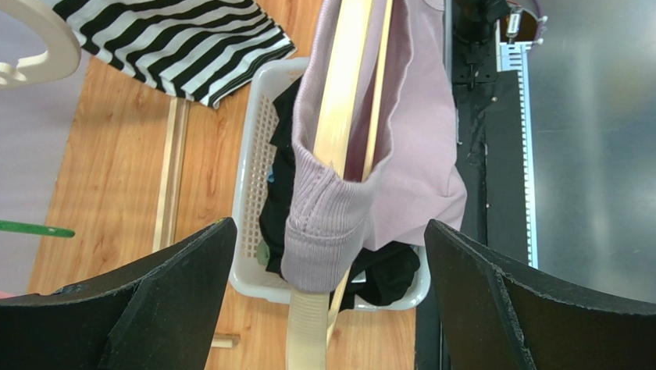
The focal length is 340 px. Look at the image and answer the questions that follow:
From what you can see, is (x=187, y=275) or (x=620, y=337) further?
(x=187, y=275)

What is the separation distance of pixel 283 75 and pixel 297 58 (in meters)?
0.034

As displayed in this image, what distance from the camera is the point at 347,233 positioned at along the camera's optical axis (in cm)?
13.3

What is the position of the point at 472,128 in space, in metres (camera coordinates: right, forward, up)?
(0.231, 0.537, 0.091)

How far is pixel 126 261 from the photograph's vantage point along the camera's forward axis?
0.603m

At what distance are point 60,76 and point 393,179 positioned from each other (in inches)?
11.02

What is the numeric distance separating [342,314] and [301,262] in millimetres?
414

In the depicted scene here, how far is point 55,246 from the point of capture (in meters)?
0.638

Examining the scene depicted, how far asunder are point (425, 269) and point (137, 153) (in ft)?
1.874

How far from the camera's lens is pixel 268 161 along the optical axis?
53.7 cm

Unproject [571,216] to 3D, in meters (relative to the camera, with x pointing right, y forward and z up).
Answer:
(0.351, 0.477, -0.046)

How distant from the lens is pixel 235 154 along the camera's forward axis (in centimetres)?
61.1

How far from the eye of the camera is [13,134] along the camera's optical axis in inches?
23.64

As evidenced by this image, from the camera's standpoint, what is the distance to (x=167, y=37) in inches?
22.57

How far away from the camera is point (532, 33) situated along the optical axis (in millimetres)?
554

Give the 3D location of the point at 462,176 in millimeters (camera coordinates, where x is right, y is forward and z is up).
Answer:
(210, 523, 14)

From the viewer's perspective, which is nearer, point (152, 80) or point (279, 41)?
point (152, 80)

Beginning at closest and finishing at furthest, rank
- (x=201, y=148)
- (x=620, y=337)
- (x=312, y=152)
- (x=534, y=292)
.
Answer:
(x=620, y=337)
(x=534, y=292)
(x=312, y=152)
(x=201, y=148)

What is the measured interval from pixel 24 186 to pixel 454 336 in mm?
788

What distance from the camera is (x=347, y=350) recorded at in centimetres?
49.7

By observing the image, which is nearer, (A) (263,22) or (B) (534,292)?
(B) (534,292)

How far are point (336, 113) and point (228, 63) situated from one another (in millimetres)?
570

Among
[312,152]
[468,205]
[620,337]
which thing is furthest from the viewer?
[468,205]
